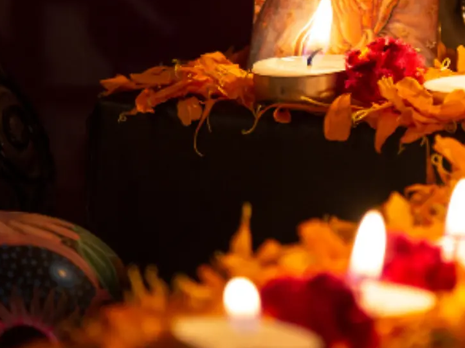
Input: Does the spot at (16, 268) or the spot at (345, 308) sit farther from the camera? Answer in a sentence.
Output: Out of the spot at (16, 268) and the spot at (345, 308), the one further from the camera is the spot at (16, 268).
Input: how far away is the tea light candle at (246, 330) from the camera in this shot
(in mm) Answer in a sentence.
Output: The tea light candle at (246, 330) is at a depth of 444mm.
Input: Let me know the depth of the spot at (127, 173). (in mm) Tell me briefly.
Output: The spot at (127, 173) sits 728mm from the camera.
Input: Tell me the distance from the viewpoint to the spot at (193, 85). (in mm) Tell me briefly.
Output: From the lens, the spot at (193, 85) is about 719mm away.
